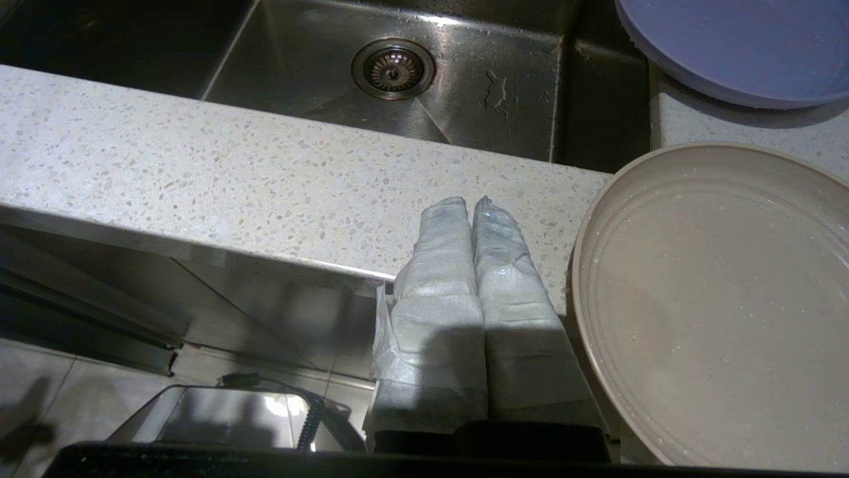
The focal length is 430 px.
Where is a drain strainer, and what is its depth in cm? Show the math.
Position in the image: (393, 68)
Opposite edges: (351, 69), (434, 69)
Size in pixels = 434 − 351 = 83 px
Real size ≈ 11.4 cm
Distance from the camera = focal length × real size / size in pixels = 430 × 11.4 / 83 = 59.1 cm
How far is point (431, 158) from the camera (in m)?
0.269
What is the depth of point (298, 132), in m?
0.275
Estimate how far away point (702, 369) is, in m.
0.219
